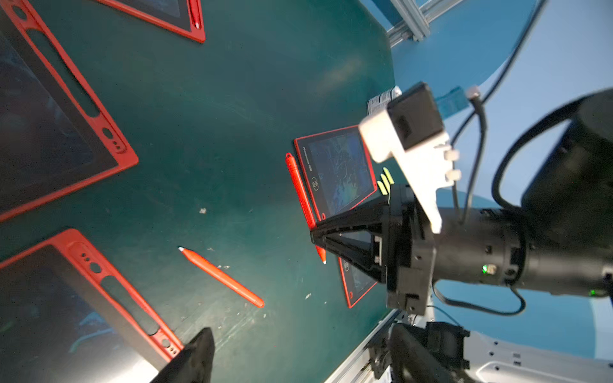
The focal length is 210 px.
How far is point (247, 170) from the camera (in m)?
0.263
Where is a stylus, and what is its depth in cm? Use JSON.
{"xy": [192, 256], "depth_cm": 21.1}
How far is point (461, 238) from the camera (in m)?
0.154
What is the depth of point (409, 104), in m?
0.131
